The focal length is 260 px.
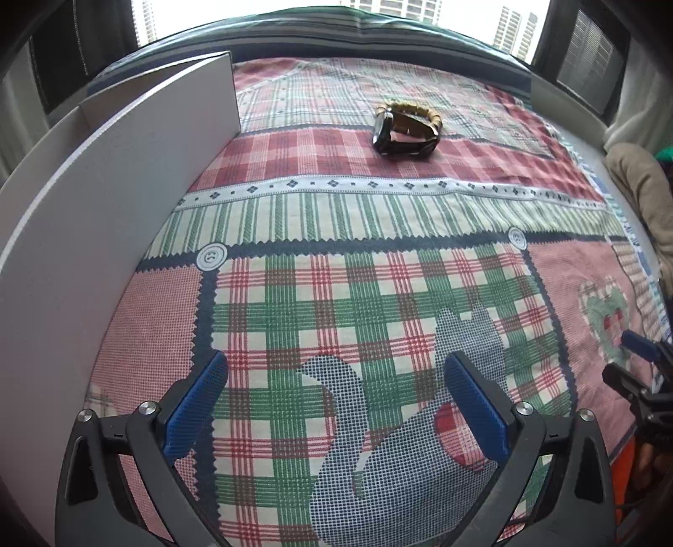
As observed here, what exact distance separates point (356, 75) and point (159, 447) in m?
0.501

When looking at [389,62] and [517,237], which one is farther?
[389,62]

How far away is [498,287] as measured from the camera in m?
0.162

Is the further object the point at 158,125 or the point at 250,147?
the point at 250,147

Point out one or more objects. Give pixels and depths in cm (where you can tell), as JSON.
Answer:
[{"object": "white open box", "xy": [105, 177]}, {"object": "beige cloth", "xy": [644, 189]}, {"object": "dark wristwatch", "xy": [400, 137]}, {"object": "patchwork cloth", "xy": [379, 261], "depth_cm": 16.7}, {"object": "wooden bead bracelet", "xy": [414, 112]}]

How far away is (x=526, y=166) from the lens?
0.256 metres

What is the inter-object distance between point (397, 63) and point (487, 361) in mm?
578

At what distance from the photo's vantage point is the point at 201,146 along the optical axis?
19.2 cm

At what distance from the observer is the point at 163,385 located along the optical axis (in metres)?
0.117

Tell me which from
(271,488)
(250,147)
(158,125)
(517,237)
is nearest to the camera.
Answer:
(271,488)

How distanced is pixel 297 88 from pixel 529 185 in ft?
1.169

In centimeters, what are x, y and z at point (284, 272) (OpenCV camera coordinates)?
(-3.1, -0.4, 15.8)

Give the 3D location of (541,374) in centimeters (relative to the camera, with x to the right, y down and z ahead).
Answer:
(14.4, 6.6, 12.9)

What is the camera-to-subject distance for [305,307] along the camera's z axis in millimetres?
149

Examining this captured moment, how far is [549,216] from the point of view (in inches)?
8.17

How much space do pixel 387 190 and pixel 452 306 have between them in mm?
107

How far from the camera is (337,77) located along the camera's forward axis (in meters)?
0.348

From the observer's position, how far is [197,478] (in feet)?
0.303
